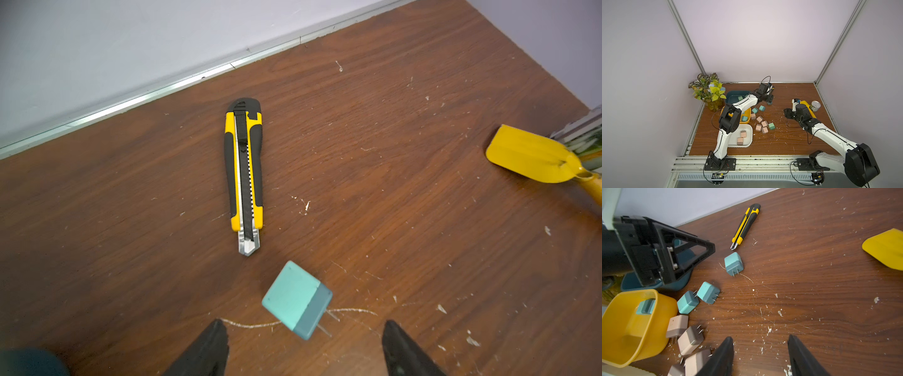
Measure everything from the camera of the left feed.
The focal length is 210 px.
axial distance tip to the teal plug at (293, 298): 6 cm.
